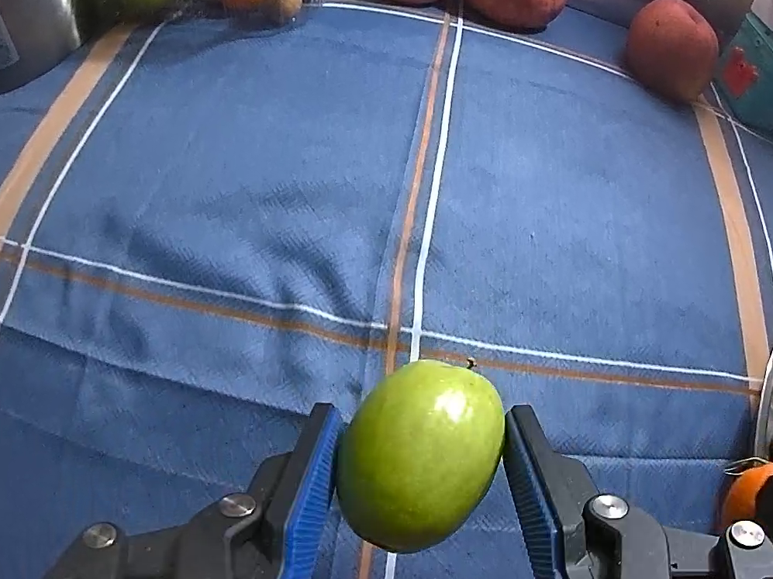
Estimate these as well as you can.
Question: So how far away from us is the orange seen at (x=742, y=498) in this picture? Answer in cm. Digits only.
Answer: 10.7

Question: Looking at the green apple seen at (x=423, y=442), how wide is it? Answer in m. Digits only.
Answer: 0.035

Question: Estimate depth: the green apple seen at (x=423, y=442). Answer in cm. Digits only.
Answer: 9.8

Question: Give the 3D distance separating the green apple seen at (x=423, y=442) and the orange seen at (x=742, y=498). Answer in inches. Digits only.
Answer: 3.9

